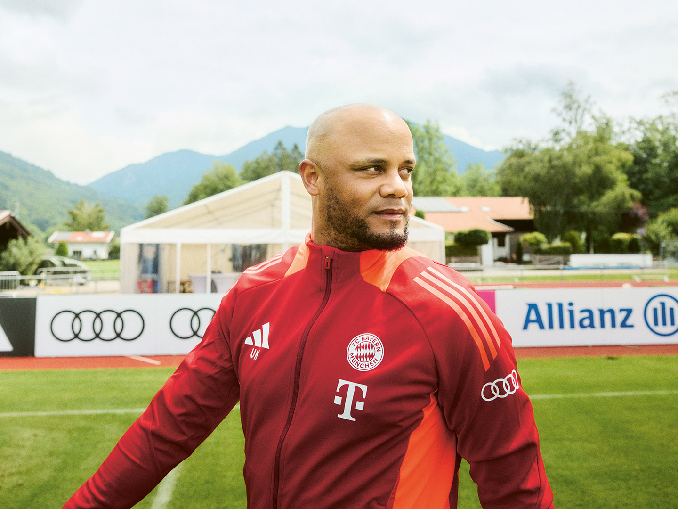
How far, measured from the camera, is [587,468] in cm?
445

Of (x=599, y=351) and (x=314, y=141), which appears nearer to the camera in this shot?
(x=314, y=141)

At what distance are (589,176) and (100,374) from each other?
3808 centimetres

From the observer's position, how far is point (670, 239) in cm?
3661

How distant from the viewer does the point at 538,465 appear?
3.78 feet

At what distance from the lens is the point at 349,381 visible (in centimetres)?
113

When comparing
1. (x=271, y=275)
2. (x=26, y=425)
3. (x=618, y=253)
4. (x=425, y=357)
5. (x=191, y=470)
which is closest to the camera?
(x=425, y=357)

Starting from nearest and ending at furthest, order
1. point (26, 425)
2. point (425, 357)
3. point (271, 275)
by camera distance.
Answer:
point (425, 357) → point (271, 275) → point (26, 425)

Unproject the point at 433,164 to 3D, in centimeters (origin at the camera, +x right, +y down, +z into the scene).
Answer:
(1066, -1030, 5637)

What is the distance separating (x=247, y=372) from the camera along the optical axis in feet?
4.14

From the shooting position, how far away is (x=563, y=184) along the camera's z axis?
3764 centimetres

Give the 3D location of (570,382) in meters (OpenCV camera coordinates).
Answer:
(3.35, 1.87, 7.35)

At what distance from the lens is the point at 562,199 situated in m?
37.7

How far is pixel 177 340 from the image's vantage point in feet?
29.1

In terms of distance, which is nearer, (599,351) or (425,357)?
(425,357)

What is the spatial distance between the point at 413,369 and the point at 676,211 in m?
45.9

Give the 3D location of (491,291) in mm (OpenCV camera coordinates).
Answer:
(2834, 698, 9326)

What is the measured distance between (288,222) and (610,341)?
29.5ft

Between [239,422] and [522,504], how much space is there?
5.35 m

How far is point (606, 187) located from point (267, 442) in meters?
42.2

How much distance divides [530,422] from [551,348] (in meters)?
9.51

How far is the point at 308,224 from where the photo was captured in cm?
1645

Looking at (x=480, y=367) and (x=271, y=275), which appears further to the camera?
(x=271, y=275)
